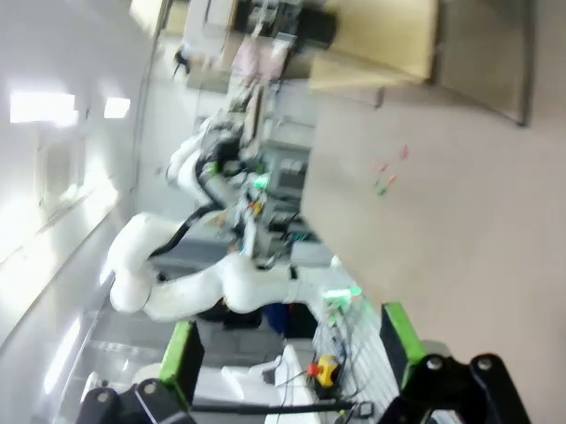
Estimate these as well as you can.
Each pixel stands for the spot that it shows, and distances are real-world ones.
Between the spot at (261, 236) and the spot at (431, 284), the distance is 6.0 ft.
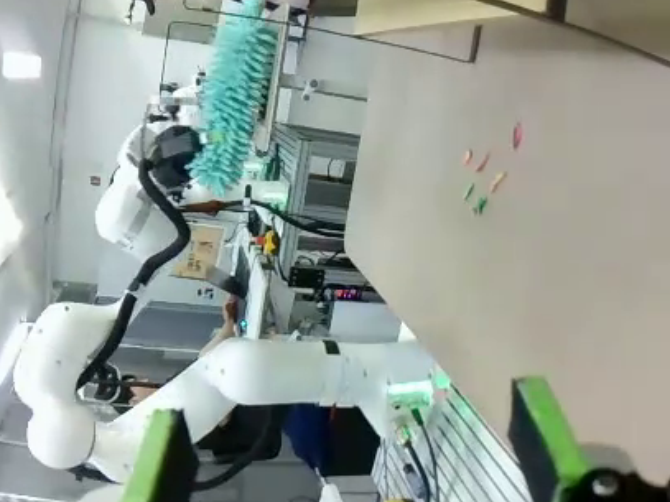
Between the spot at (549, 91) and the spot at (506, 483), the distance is 1.7 ft.
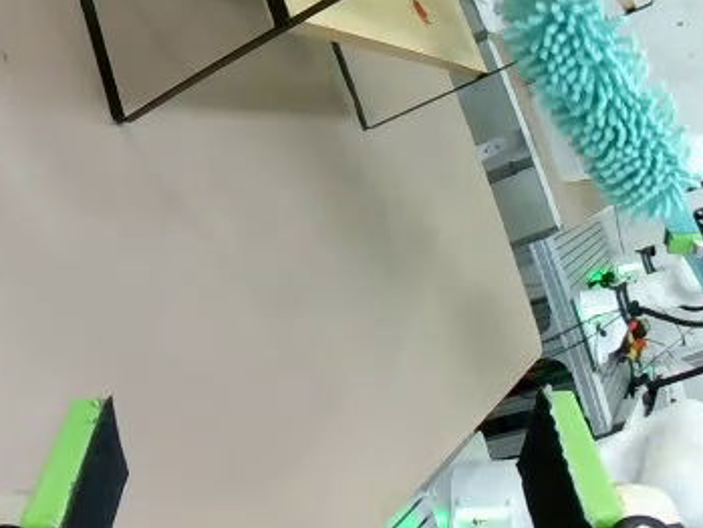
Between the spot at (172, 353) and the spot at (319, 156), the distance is 1.1 ft.
